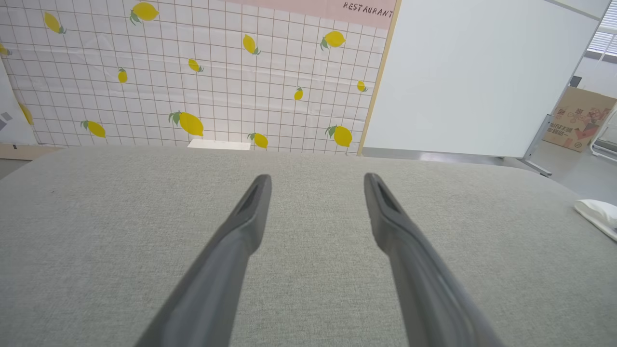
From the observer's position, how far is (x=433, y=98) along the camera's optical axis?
1.112 metres

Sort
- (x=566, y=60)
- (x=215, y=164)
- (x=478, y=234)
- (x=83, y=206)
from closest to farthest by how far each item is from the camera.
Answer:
(x=83, y=206)
(x=478, y=234)
(x=215, y=164)
(x=566, y=60)

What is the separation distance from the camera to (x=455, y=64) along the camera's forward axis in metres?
1.035

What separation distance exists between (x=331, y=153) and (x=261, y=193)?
0.928m

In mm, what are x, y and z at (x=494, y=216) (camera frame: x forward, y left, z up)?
(341, -278, -77)

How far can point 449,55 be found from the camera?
101.1 centimetres

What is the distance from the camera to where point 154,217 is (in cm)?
25.3

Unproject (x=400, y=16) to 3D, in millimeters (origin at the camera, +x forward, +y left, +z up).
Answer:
(901, -361, 584)

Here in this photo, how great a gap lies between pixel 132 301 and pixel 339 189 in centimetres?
25.8

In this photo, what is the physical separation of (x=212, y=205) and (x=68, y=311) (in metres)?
0.148

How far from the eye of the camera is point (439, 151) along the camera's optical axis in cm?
128.5

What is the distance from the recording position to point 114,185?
11.55 inches

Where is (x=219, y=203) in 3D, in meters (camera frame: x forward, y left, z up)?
(0.285, 0.109, -0.046)

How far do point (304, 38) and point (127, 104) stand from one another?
65.5 centimetres

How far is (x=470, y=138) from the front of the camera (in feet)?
4.153

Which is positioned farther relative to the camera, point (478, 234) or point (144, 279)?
point (478, 234)

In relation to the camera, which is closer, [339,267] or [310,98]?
[339,267]

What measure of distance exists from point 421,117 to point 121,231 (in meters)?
1.233

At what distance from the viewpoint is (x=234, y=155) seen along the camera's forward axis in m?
0.399

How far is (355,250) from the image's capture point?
250 millimetres

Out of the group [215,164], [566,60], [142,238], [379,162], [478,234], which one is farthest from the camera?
[566,60]

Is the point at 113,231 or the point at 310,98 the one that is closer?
the point at 113,231

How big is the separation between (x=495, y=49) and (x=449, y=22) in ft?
0.956
